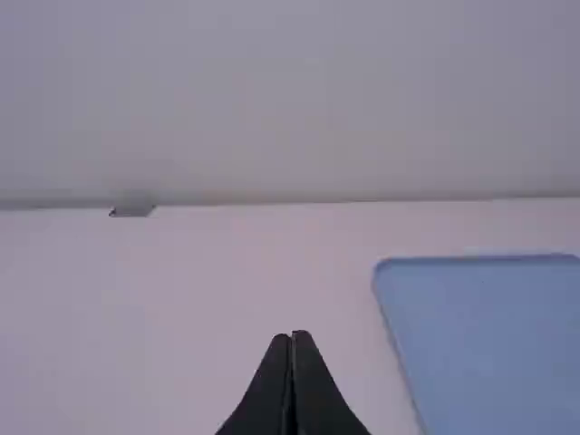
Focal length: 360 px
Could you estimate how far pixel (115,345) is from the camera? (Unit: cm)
34.0 cm

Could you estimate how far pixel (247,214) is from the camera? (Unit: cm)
55.9 cm

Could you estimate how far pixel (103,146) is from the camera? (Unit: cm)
55.2 cm

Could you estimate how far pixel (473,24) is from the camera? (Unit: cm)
48.6 cm

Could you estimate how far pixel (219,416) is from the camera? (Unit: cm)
28.1 cm

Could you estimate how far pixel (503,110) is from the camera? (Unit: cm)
54.5 cm

